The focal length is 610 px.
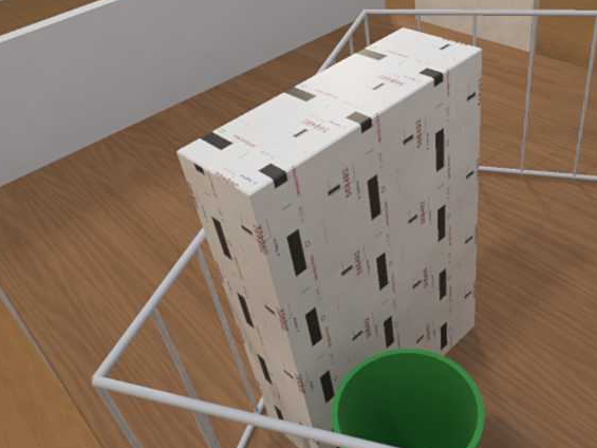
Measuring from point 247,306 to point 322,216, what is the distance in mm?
76

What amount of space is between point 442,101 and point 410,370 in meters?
0.15

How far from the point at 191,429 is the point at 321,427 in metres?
0.12

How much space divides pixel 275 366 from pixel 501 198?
12.67 inches

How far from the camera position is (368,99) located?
11.77 inches

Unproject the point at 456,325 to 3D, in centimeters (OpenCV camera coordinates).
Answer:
(11.6, 7.5, 44.3)

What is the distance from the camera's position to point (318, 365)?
1.116 ft

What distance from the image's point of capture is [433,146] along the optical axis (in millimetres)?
329

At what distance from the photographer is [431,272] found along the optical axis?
38.4 cm

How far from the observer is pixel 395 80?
309mm

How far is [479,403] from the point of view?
297 millimetres

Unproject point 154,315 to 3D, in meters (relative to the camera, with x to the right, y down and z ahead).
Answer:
(-0.071, 0.045, 0.308)

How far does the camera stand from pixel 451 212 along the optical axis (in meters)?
0.37

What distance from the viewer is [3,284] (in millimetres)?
600

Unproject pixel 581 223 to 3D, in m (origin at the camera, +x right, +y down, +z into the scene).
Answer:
(0.252, -0.001, 0.531)

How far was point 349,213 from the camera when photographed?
11.96 inches

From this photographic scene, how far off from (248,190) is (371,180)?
2.97 inches
